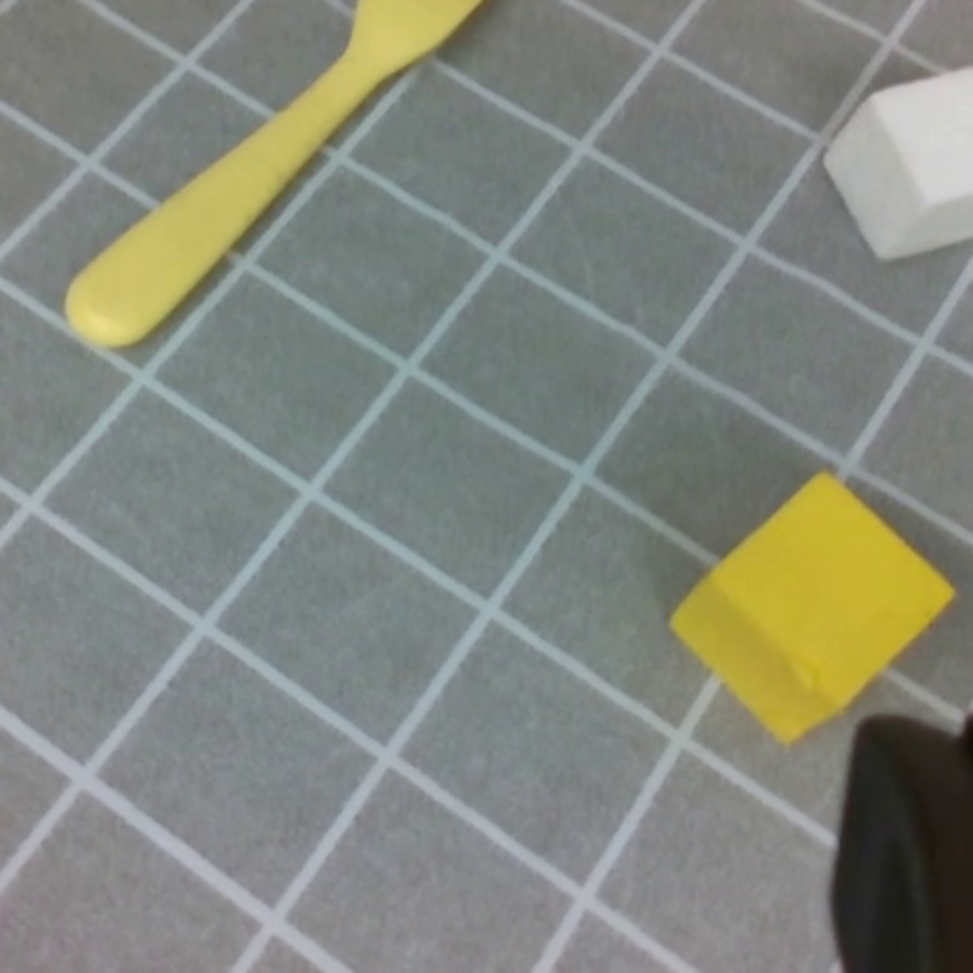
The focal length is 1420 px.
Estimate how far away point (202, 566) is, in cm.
33.9
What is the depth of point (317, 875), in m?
0.31
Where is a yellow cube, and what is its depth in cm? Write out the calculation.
Pixel: (814, 603)
Endpoints: (730, 687), (889, 527)
Apparent size = sqrt((889 - 730)^2 + (687 - 527)^2) = 226 px
True size: about 5.1 cm
Distance = focal length * true size / apparent size = 1420 * 5.1 / 226 = 32.0 cm
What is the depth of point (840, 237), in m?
0.39
